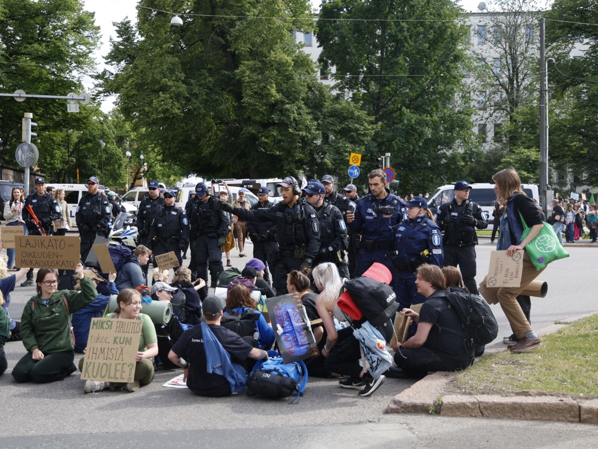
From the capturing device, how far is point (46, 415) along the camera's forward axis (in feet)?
18.9

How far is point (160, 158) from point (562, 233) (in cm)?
2246

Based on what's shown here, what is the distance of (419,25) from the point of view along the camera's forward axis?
134ft

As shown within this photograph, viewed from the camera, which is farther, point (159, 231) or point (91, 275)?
point (159, 231)

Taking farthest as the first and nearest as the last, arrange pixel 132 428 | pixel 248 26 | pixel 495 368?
pixel 248 26, pixel 495 368, pixel 132 428

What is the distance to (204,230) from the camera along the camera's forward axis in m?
12.2

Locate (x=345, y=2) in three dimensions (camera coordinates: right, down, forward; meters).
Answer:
(2.78, -13.40, 42.31)

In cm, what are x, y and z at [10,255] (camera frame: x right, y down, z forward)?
(-610, 66, 1470)

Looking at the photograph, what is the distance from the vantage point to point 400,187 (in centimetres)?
4319

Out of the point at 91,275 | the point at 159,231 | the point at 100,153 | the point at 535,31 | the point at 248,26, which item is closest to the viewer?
the point at 91,275

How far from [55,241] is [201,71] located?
90.3 feet

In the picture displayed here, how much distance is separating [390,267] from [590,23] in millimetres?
35600

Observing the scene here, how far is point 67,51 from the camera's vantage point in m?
45.0

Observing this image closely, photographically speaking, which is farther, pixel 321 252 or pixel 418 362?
pixel 321 252

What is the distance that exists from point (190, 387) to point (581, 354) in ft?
12.9

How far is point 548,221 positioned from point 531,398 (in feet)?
77.7

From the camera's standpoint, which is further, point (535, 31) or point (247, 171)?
point (535, 31)

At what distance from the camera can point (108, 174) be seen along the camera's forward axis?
230ft

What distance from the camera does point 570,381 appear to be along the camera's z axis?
6115 mm

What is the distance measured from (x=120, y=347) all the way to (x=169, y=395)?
0.65 m

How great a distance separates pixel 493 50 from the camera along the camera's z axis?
69.2m

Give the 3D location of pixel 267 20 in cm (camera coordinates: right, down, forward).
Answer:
(-152, -966, 3313)

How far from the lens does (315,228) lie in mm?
8966
